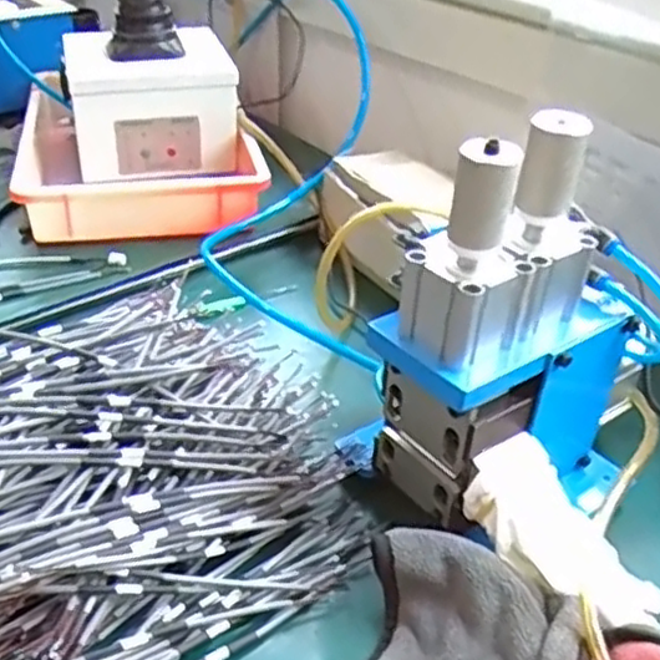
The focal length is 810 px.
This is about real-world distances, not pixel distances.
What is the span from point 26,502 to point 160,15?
58.1cm

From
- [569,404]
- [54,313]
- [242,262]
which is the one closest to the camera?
[569,404]

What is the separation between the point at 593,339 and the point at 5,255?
1.777ft

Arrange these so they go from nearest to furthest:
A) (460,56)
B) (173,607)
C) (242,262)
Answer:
(173,607) < (242,262) < (460,56)

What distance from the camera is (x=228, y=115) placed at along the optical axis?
0.88 metres

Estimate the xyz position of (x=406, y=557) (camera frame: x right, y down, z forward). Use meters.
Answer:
(0.044, 0.130, 0.460)

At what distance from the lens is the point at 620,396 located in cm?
60.1

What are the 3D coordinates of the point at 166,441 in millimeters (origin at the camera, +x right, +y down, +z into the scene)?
(-106, 72, 517)

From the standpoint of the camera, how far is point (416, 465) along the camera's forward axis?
1.740 feet

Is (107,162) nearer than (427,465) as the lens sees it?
No

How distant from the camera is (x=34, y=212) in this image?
0.76m

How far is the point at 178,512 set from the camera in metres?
0.48

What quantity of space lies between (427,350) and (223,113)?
510 mm

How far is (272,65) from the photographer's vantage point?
102.5 cm

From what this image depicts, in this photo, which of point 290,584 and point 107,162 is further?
point 107,162

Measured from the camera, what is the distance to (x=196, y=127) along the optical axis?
87.2 cm

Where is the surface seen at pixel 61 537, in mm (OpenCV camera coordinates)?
(-155, 120, 455)

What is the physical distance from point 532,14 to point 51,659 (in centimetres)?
64.3

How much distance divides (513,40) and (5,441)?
78.9 cm

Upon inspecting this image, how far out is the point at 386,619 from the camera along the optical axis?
0.48 metres

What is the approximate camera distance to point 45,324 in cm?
66.6

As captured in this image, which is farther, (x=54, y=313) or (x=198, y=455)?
(x=54, y=313)

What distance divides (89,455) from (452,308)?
0.24 meters
